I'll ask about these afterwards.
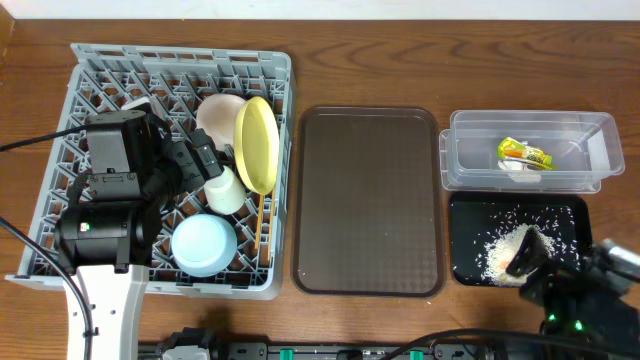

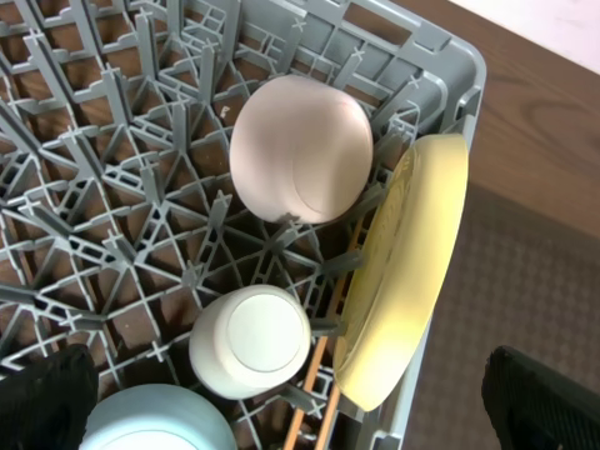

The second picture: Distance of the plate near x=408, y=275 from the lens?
Roughly 19.3 cm.

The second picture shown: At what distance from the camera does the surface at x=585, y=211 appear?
Roughly 48.2 cm.

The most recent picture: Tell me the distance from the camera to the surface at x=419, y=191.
Roughly 20.3 cm.

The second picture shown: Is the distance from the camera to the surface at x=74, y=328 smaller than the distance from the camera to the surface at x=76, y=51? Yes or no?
Yes.

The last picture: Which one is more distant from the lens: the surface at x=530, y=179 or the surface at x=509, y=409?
The surface at x=530, y=179.

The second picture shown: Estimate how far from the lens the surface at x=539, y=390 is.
Roughly 7.6 cm.

